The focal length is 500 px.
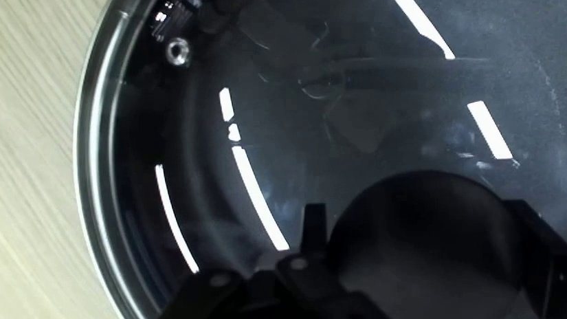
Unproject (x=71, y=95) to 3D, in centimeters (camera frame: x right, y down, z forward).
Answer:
(-11.5, -3.4, 28.7)

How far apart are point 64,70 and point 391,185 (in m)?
0.214

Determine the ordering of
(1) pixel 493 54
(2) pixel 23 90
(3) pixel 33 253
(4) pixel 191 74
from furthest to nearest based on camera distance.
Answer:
(3) pixel 33 253 → (2) pixel 23 90 → (4) pixel 191 74 → (1) pixel 493 54

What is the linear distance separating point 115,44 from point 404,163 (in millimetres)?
149

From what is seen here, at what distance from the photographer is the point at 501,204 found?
14.0 centimetres

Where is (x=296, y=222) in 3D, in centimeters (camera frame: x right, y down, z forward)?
(0.8, 3.5, 28.2)

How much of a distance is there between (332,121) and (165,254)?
0.358 feet

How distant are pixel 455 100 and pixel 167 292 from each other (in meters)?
0.171

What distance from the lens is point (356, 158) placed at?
27.0 centimetres

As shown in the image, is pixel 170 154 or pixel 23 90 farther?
pixel 23 90

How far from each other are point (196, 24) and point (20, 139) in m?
0.130

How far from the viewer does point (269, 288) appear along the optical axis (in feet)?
0.402

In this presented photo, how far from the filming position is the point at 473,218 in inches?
5.32

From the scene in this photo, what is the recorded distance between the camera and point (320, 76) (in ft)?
0.864

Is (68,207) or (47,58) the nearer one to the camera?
(47,58)

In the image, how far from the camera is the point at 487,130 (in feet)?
0.823

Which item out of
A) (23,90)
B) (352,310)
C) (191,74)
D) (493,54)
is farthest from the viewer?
(23,90)

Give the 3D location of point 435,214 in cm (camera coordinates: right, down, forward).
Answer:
(4.2, 1.5, 13.7)

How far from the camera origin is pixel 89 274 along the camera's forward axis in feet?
1.035

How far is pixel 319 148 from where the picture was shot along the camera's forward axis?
0.895 ft

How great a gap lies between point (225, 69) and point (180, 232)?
0.291ft

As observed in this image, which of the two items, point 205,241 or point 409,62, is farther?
point 205,241

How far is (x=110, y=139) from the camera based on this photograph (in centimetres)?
22.3
